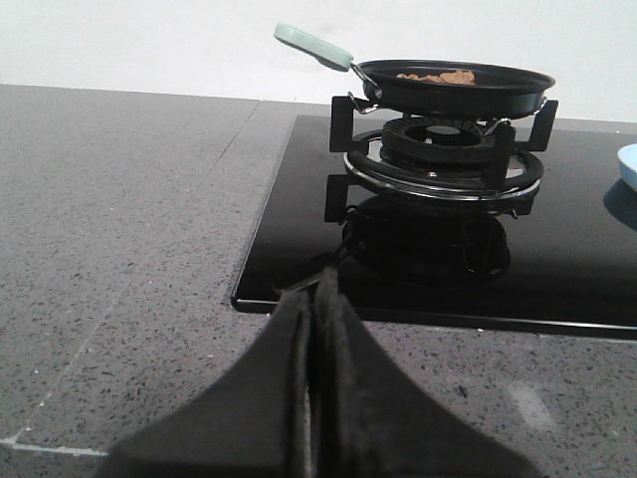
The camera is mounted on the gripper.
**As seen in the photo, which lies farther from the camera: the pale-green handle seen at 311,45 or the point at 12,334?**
It's the pale-green handle seen at 311,45.

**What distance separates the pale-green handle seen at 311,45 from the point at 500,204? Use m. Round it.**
Approximately 0.19 m.

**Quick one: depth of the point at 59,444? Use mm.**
It's about 175 mm away.

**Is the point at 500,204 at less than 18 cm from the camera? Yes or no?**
no

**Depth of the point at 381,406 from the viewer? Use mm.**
69 mm or so.

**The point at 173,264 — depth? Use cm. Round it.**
That's 29 cm.

